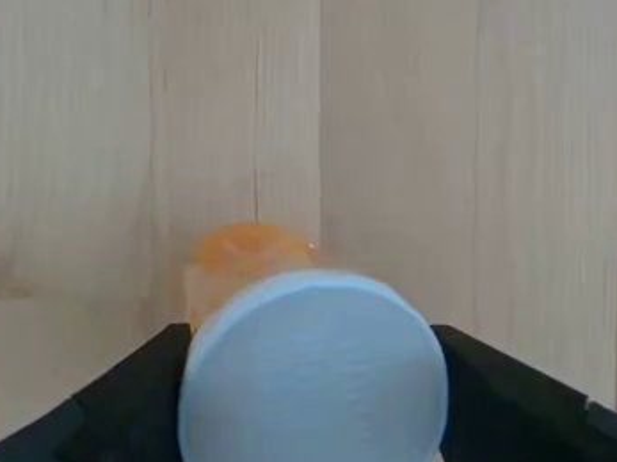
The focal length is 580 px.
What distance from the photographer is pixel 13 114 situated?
152 mm

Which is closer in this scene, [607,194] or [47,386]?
[47,386]

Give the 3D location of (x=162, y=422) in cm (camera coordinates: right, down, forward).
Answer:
(-2.0, 2.6, 7.6)

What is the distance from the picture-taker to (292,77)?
0.166 meters

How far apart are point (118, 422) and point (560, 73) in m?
0.165

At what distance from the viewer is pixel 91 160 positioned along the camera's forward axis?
15.6 centimetres

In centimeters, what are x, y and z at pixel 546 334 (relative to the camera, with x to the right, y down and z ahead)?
(7.1, 3.2, 18.0)

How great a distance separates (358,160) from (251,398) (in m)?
0.098

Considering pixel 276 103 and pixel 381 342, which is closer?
pixel 381 342

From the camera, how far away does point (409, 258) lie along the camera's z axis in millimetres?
172

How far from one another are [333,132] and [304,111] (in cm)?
1.0

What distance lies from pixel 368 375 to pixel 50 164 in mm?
110

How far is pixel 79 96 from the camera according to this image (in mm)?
155

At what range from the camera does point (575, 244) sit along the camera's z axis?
0.181 meters

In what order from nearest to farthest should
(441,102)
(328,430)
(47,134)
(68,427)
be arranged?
(68,427) → (328,430) → (47,134) → (441,102)

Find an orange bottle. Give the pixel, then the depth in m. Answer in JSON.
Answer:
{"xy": [304, 393], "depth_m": 0.086}

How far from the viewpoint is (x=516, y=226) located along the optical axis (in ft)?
0.584

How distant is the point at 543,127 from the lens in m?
0.179
